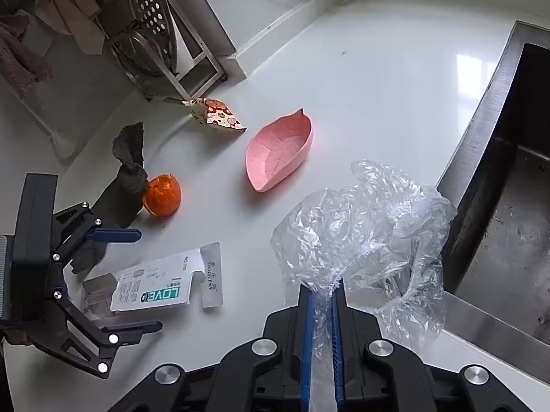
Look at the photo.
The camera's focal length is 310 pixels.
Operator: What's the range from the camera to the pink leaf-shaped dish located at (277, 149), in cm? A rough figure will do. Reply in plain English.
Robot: Along the camera's viewing axis, the pink leaf-shaped dish located at (277, 149) is 30 centimeters out.
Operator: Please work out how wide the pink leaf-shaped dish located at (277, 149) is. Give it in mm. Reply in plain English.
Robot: From the image, the width of the pink leaf-shaped dish located at (277, 149) is estimated at 76 millimeters.
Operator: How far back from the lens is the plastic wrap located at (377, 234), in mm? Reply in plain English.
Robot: The distance between the lens and the plastic wrap located at (377, 234) is 120 millimeters.
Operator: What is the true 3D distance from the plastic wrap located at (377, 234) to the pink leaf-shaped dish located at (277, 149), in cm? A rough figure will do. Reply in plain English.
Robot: The 3D distance between the plastic wrap located at (377, 234) and the pink leaf-shaped dish located at (277, 149) comes to 21 centimeters.
